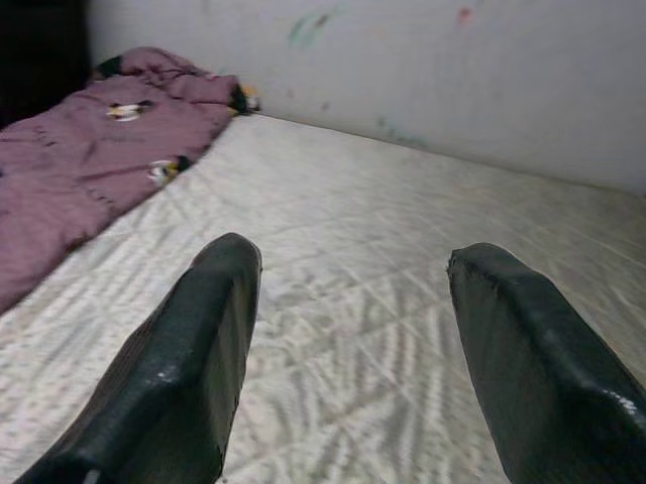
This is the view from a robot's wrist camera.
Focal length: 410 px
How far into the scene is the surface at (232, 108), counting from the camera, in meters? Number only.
1.235
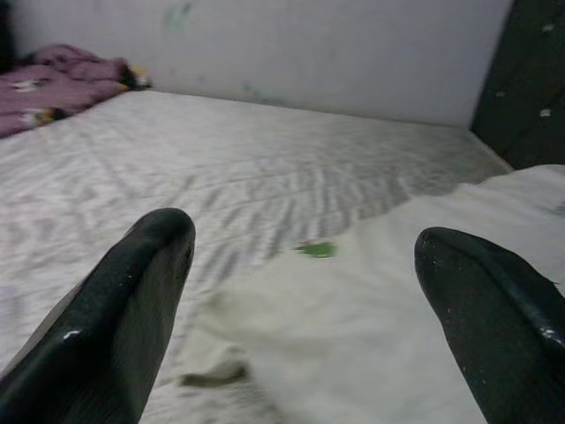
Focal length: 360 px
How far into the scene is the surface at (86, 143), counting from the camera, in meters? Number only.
0.886
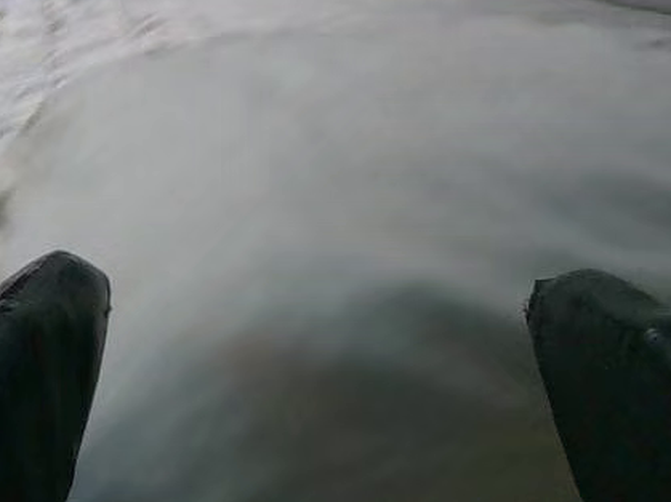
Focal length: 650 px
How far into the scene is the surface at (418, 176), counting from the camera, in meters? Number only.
0.226
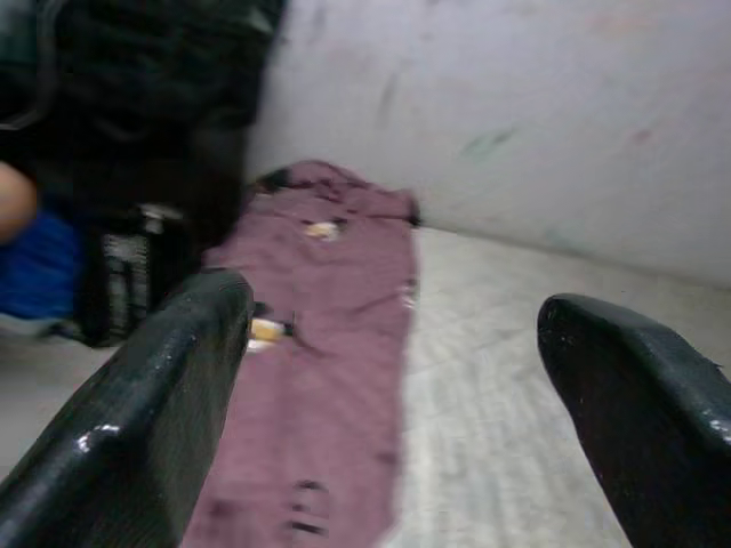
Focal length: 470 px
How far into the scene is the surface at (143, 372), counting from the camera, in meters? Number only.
0.062
